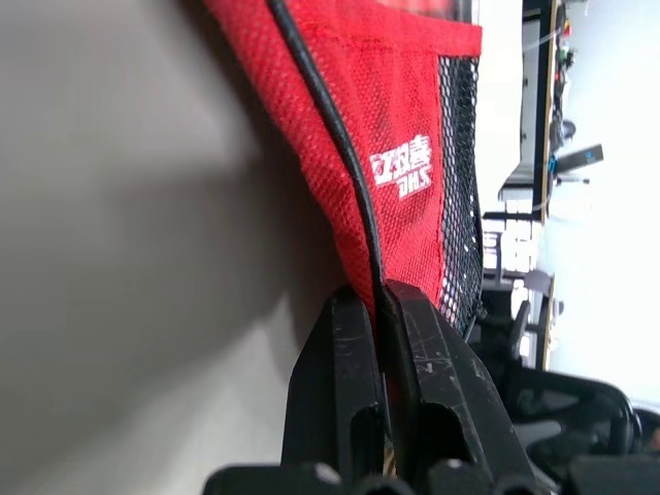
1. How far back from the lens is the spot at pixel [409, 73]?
5.2 in
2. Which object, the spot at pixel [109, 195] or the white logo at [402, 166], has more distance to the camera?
The white logo at [402, 166]
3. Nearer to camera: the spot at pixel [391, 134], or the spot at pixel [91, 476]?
The spot at pixel [91, 476]
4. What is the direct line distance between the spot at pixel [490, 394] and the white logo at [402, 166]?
3.3 in
